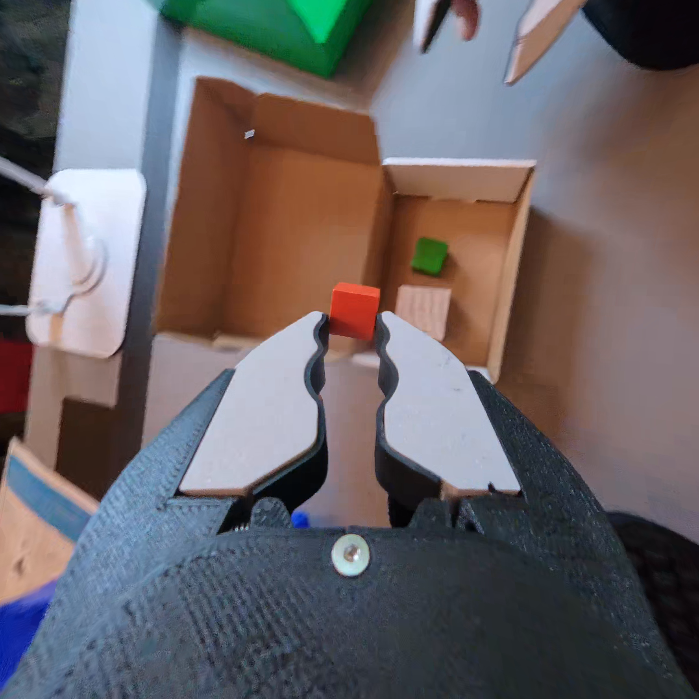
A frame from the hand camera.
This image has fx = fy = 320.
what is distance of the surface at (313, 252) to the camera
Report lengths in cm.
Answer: approx. 23.7 centimeters
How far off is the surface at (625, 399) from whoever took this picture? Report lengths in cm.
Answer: approx. 23.8 centimeters
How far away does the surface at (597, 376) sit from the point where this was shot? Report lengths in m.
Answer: approx. 0.243 meters
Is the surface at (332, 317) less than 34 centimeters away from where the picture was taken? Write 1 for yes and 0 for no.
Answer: 1
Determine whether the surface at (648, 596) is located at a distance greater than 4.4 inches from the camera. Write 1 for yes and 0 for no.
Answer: 1
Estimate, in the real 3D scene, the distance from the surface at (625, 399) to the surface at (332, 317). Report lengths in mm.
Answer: approx. 244 millimeters
